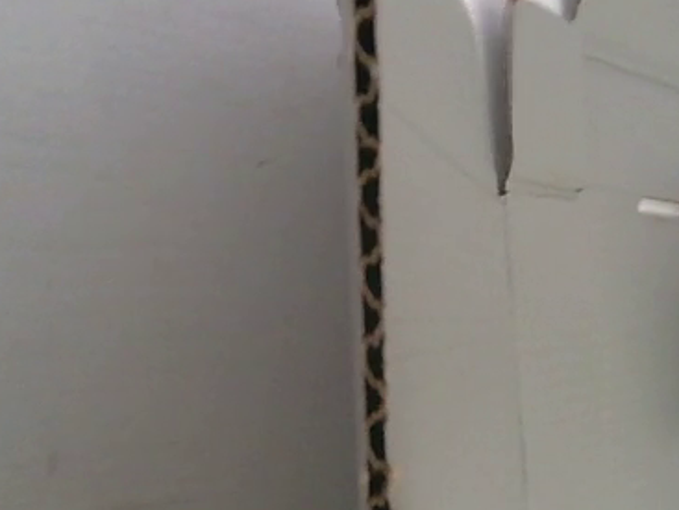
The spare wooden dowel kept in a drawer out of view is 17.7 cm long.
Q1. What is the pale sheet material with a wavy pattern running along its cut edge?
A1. It is corrugated cardboard.

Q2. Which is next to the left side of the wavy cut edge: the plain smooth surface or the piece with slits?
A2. The plain smooth surface is next to the left side of the wavy cut edge.

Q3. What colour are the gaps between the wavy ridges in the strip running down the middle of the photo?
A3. Black or very dark brown

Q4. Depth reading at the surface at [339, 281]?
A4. roughly 14.1 cm

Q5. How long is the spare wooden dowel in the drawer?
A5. 17.7 cm

